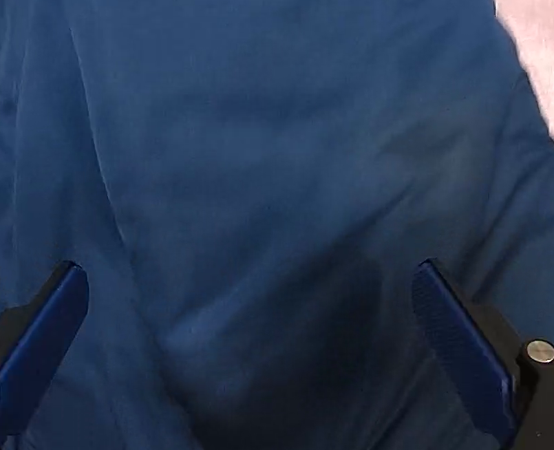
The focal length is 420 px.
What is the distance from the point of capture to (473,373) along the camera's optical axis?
3.33 inches

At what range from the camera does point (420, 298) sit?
4.47 inches

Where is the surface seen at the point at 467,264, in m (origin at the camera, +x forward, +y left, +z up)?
(0.168, -0.081, -0.019)

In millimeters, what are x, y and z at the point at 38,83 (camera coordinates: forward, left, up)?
(197, 131, 73)

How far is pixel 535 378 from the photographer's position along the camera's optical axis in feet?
0.23

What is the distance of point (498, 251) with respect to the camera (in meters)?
0.17

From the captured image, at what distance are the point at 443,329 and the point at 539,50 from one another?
177 millimetres

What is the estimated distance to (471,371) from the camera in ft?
0.28

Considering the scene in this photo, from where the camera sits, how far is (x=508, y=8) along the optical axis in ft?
0.61

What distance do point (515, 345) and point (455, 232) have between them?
9.2cm

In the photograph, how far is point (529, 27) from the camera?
0.18 meters

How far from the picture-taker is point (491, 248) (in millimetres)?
168

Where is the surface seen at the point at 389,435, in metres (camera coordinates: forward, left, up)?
(0.172, -0.051, -0.098)

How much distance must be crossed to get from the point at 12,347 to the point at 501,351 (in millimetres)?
101

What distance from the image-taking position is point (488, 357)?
0.08 meters
